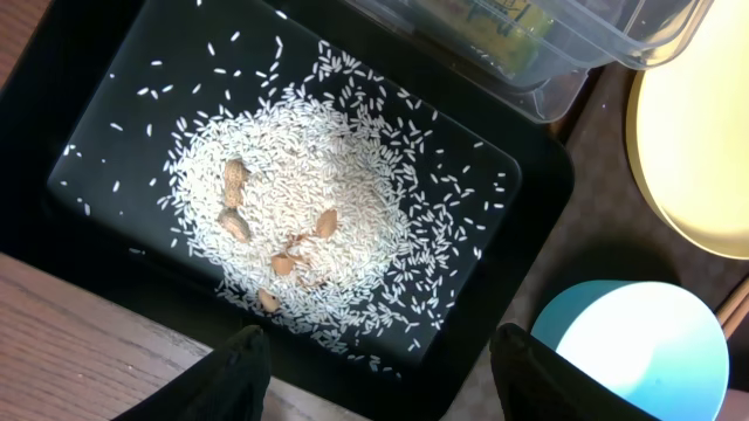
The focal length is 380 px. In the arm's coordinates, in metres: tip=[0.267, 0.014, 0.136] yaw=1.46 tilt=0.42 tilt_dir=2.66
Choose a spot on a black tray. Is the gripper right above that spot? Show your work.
Black tray: pixel (74, 247)
Where the gripper would land: (338, 250)
Gap right in the image ~ -0.147 m
Gap up in the image ~ 0.005 m
Image right, in the arm's axes = (cos(yaw), sin(yaw)) = (cos(1.46), sin(1.46)) = (0.111, 0.994)
Image up, in the arm's axes = (-sin(yaw), cos(yaw)) = (-0.994, 0.111)
Move = gap right * image right + gap up * image up = -0.147 * (0.111, 0.994) + 0.005 * (-0.994, 0.111) = (-0.021, -0.146) m
Goal = tip + move = (0.267, 0.014) + (-0.021, -0.146) = (0.246, -0.132) m
Distance to move = sqrt((-0.021)**2 + (-0.146)**2) = 0.148 m
Lined up (within 0.02 m)? 0.148 >= 0.02, so no
